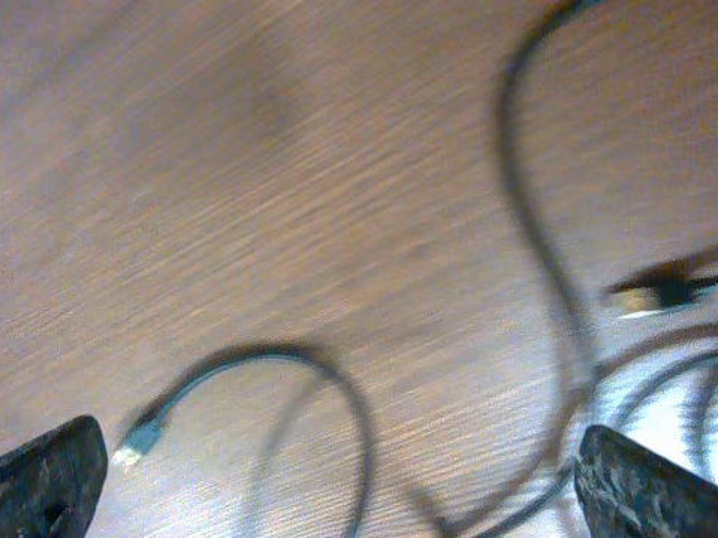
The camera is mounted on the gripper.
The Euclidean distance from the gripper fingertips to the small plug @ (142, 438) is 0.23 m.
